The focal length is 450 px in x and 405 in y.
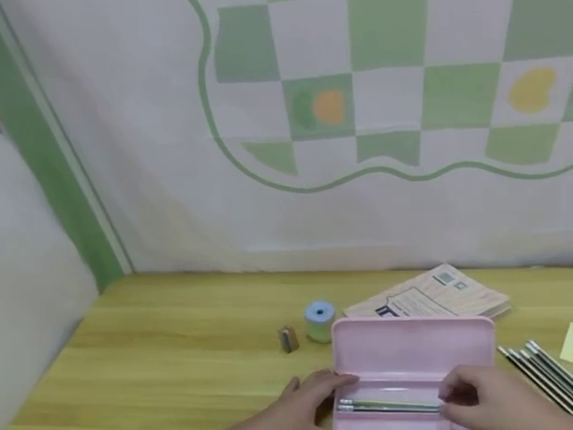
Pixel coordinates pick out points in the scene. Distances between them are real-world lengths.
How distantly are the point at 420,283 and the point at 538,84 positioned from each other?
354 mm

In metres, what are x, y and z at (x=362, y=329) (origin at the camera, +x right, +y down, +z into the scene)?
(0.098, 0.164, 0.557)

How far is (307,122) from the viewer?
592 mm

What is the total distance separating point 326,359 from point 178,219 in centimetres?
32.8

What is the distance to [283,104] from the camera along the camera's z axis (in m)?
0.579

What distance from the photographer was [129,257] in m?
0.844

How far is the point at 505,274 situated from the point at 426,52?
0.418 metres

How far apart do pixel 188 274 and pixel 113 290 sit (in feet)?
0.430

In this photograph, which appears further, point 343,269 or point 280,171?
point 343,269

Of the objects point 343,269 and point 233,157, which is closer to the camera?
point 233,157

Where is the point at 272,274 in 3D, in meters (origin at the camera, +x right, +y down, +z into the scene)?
(-0.025, 0.121, 0.820)

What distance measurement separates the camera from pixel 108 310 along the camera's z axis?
767 millimetres

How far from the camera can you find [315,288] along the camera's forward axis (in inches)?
30.37

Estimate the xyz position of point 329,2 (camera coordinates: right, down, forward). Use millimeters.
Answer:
(47, -249, 507)

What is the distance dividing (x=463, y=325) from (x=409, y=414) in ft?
0.461

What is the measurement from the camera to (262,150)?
2.047ft

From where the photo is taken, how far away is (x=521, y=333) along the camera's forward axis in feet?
1.938

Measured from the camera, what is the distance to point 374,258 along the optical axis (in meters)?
0.773

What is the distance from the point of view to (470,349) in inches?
20.82

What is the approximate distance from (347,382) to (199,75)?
0.460 meters
